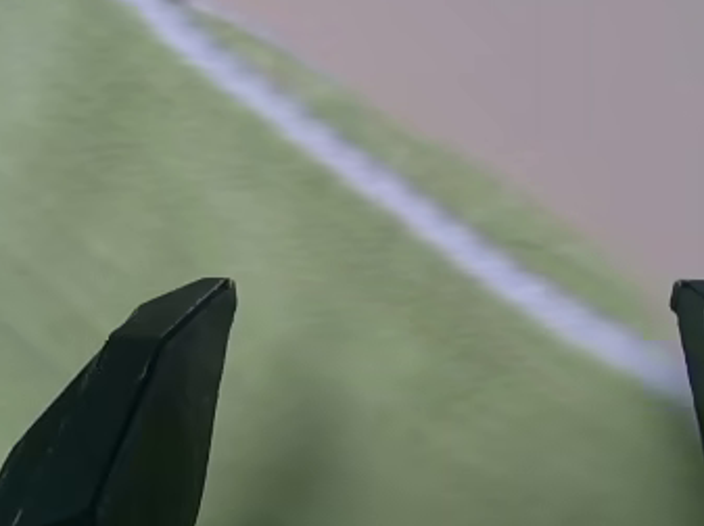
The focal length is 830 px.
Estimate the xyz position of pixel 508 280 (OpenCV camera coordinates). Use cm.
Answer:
(3.7, 0.5, 18.9)

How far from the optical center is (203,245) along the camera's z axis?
183mm

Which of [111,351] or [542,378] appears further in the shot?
[542,378]

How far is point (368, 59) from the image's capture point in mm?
217

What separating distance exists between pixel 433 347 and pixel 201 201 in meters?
0.062

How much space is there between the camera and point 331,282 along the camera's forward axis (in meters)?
0.184

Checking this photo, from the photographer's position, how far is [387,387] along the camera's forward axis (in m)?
0.174

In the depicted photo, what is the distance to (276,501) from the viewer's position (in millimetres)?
159

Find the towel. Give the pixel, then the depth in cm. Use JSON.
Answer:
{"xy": [230, 218], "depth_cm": 18.7}

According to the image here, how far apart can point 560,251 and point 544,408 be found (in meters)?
0.040

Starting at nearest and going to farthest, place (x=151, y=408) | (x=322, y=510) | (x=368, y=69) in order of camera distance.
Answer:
(x=151, y=408) < (x=322, y=510) < (x=368, y=69)

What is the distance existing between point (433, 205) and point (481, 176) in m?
0.016

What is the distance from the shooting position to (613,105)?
21.9 cm

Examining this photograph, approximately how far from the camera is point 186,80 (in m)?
0.203

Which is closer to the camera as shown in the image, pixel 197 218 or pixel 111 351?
pixel 111 351

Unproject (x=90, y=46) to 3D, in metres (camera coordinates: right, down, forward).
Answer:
(-0.064, -0.053, 0.203)

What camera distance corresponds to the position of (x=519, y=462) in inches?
6.67

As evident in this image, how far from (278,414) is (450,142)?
0.082 metres
